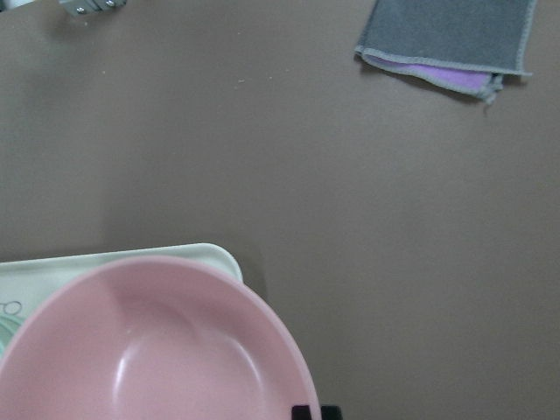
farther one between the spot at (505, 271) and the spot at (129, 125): spot at (129, 125)
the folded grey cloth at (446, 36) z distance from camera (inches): 13.3
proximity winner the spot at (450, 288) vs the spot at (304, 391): spot at (304, 391)
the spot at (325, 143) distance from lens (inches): 13.8
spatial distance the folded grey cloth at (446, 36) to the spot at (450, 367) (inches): 10.5
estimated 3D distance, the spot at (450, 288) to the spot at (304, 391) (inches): 6.7
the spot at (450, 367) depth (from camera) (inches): 11.8
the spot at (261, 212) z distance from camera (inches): 13.8
